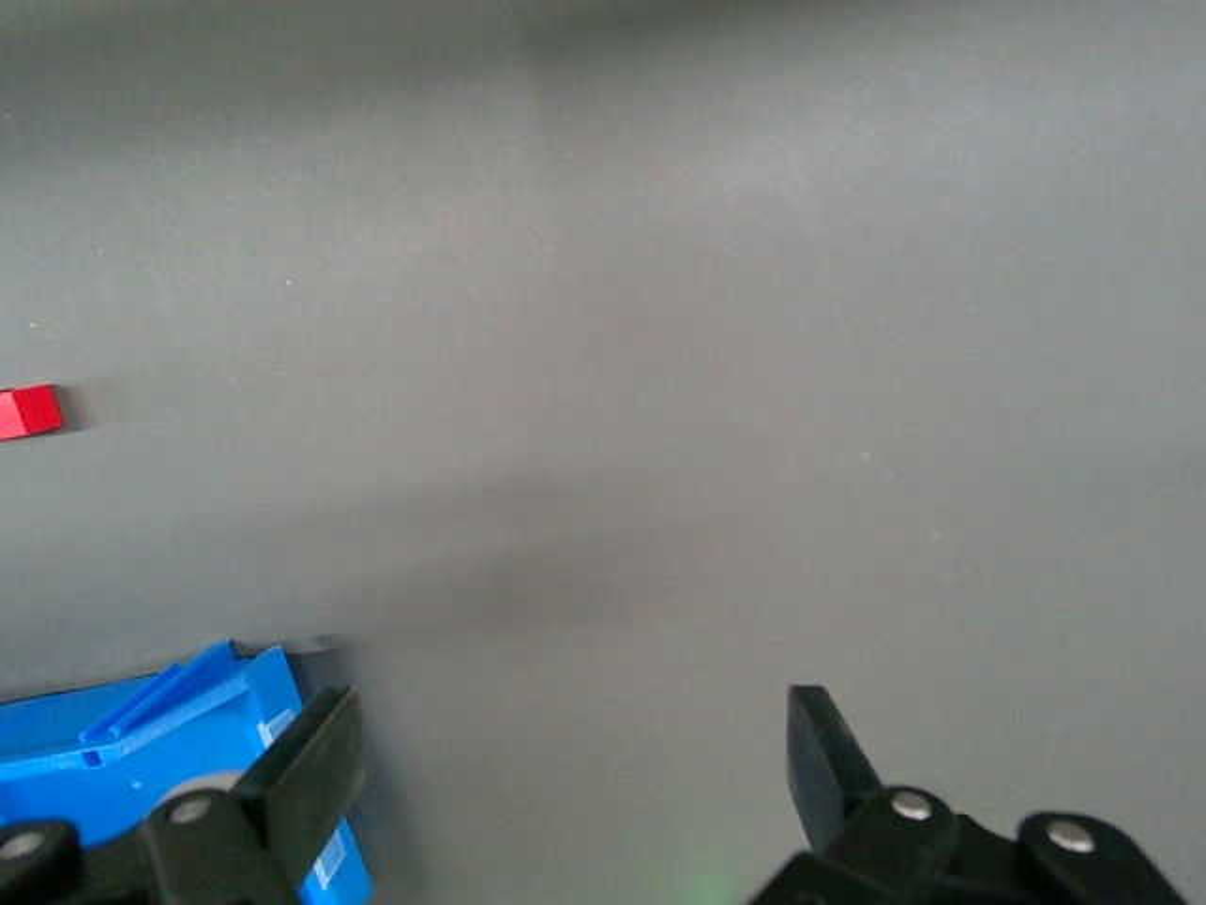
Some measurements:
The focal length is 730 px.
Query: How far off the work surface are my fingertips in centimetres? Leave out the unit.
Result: 40.7
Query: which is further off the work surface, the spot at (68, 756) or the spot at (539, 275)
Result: spot at (68, 756)
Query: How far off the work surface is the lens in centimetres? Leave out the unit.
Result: 54.8
